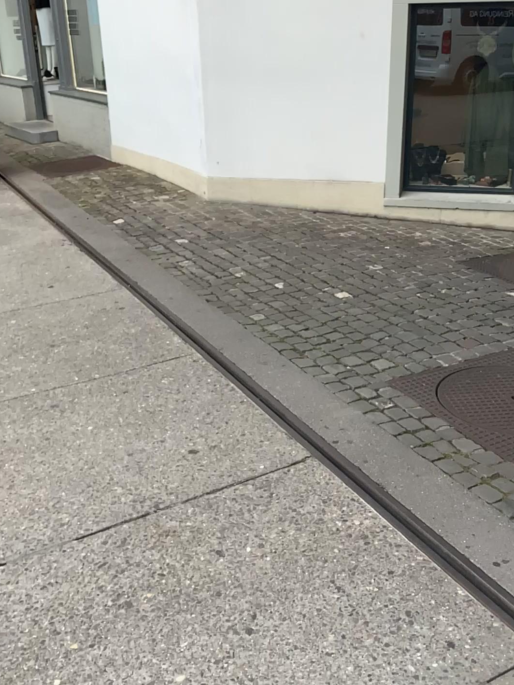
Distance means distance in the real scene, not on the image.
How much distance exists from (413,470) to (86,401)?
145 centimetres

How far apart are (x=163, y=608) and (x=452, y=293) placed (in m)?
3.00

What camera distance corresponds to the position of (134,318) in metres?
4.24

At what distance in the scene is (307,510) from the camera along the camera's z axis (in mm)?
2617

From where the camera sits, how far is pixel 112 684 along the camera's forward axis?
78.1 inches

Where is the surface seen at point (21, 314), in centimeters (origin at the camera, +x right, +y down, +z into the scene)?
(-131, -16, 436)

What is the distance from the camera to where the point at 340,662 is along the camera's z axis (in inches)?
78.8

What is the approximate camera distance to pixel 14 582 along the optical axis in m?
2.35

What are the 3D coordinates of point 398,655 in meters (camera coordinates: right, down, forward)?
(0.37, 0.82, 2.02)

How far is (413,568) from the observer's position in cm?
232

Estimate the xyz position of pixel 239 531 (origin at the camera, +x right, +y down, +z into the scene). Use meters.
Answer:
(-0.06, 0.62, 2.53)

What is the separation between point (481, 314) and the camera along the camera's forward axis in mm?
4303

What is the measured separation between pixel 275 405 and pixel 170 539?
0.95 metres

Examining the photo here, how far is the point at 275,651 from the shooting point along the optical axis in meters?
2.05

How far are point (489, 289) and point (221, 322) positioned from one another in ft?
5.62

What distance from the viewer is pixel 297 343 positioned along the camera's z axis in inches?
153
